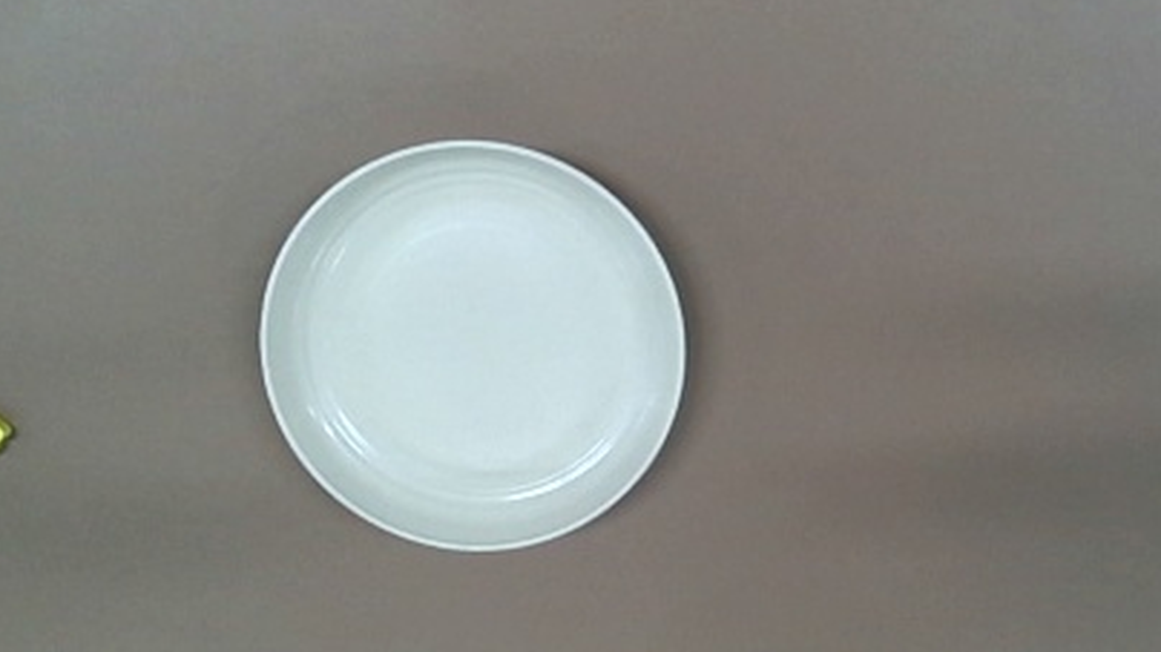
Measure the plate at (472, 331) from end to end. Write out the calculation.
True size: about 19.7 cm
Edge pixels: (262, 346), (682, 346)
Size in the image = 682 - 262 = 420 px
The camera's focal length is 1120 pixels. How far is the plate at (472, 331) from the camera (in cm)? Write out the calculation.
Distance = focal length * true size / size in the image = 1120 * 19.7 / 420 = 52.5 cm
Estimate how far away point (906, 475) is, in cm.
56.2
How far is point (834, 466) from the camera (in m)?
0.560
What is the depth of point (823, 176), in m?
0.527
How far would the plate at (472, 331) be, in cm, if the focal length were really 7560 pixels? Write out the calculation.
Distance = focal length * true size / size in the image = 7560 * 19.7 / 420 = 354.6 cm
